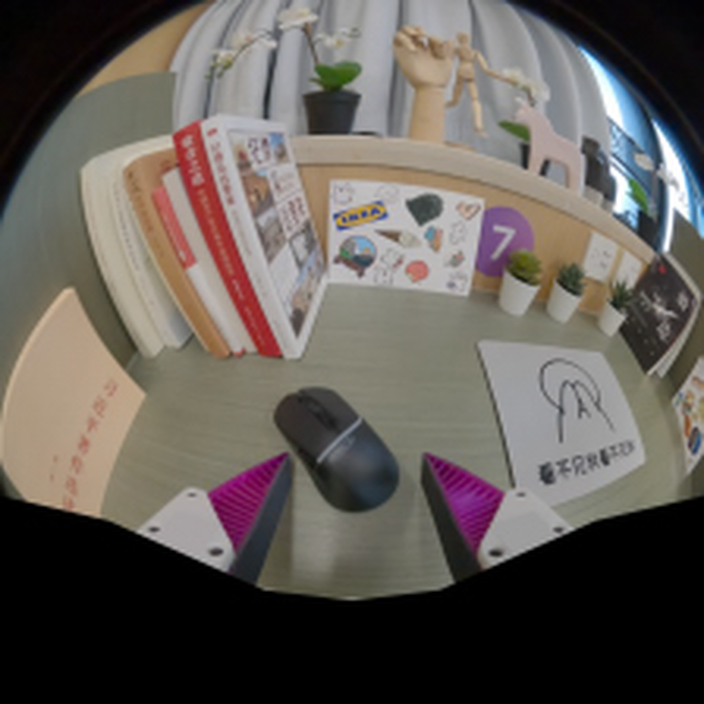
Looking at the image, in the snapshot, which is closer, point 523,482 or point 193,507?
point 193,507

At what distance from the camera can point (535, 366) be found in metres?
0.276

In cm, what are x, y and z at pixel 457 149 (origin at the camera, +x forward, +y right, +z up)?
(25.8, 13.3, 25.6)

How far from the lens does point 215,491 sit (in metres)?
0.099

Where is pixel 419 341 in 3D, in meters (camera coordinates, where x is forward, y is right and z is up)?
(0.302, 0.075, 0.011)

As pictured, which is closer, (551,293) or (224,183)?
(224,183)

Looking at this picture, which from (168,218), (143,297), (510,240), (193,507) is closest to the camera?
(193,507)

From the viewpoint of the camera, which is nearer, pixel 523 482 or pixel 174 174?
pixel 174 174

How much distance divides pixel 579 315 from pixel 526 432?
1.097ft

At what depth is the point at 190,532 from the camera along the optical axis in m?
0.066

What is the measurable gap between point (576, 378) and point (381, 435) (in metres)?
0.269

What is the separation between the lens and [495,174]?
0.266 meters

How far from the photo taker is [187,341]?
290 mm

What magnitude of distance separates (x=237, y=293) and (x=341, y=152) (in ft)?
0.714

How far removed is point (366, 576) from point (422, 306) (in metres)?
0.311

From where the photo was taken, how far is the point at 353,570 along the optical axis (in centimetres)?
13.9

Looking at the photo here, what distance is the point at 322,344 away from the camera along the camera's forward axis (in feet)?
0.963

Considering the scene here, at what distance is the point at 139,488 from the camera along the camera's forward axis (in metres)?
0.159

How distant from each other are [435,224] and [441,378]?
0.203m

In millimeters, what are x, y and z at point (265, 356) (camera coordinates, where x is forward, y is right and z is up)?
(277, -90, -6)

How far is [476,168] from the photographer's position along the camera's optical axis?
0.266 metres

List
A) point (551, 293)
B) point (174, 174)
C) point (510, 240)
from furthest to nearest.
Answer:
point (551, 293), point (510, 240), point (174, 174)
